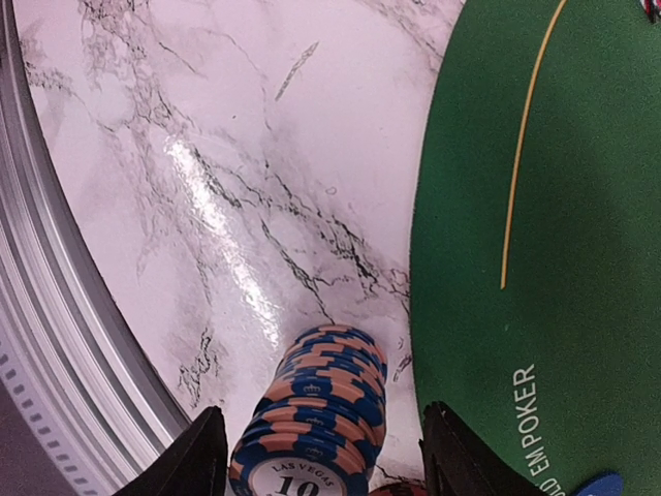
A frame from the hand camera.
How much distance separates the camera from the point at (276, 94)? 12.7 cm.
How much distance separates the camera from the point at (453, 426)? 7.7 cm.
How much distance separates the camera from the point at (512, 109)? 11.7 cm.
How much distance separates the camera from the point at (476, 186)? 12.2 cm.
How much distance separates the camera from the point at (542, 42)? 11.2 cm.
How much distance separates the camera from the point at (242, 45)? 12.5 cm.
